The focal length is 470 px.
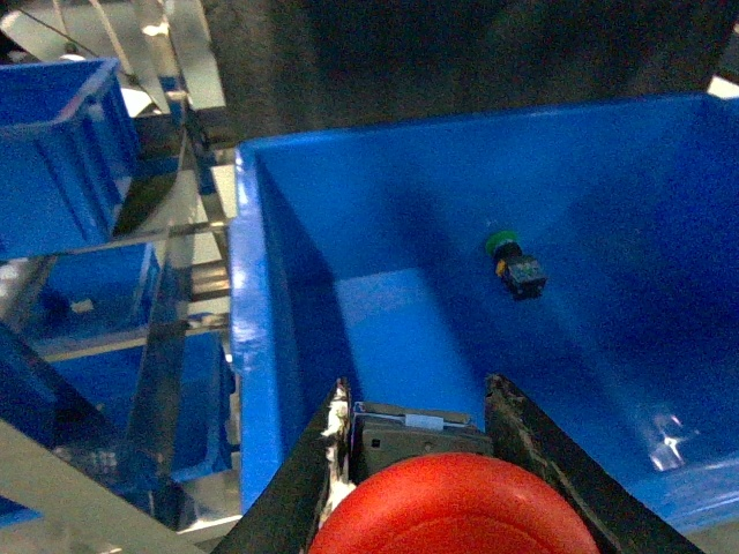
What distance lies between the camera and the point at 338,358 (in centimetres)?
43.4

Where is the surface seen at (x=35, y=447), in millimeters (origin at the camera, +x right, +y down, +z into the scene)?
(-151, 71, 206)

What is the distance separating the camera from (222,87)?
0.374 metres

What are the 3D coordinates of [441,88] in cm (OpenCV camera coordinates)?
(5.5, -17.4, 41.5)

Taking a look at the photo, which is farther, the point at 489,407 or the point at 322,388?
the point at 322,388

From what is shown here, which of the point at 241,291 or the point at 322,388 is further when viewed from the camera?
the point at 322,388

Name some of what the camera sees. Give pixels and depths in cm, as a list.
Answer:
- green button [512,259]: 48.8 cm
- red button [457,510]: 6.1 cm

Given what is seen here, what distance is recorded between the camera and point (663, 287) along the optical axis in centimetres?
49.8

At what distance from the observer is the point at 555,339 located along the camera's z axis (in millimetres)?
449

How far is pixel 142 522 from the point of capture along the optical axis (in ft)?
1.004

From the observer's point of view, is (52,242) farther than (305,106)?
Yes

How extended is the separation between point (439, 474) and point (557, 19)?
44.5 centimetres

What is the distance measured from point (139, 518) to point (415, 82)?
0.389 metres

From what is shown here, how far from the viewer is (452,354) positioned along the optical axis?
0.438 m

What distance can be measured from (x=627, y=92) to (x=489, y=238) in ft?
0.636

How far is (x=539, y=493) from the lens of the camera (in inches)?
2.75

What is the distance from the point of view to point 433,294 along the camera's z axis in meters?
0.491

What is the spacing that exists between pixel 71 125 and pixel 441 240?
44.5cm
